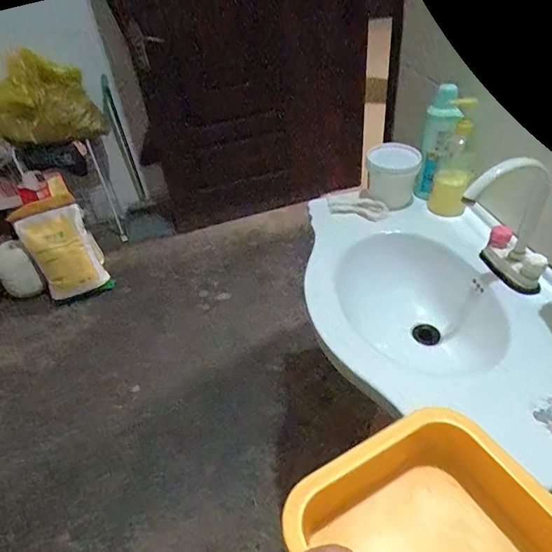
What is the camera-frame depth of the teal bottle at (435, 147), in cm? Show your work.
Edges: (457, 87), (413, 191)
Actual size parallel to the image plane ≈ 26.0 cm
Apparent size = √((457 - 413)² + (191 - 87)²) = 113 px
Focal length ≈ 440 px
Distance from the camera = focal length · actual size / apparent size = 440 · 26.0 / 113 = 101.2 cm
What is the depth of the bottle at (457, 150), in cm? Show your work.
Edges: (473, 97), (443, 216)
Actual size parallel to the image plane ≈ 27.4 cm
Apparent size = √((473 - 443)² + (216 - 97)²) = 123 px
Distance from the camera = focal length · actual size / apparent size = 440 · 27.4 / 123 = 98.0 cm
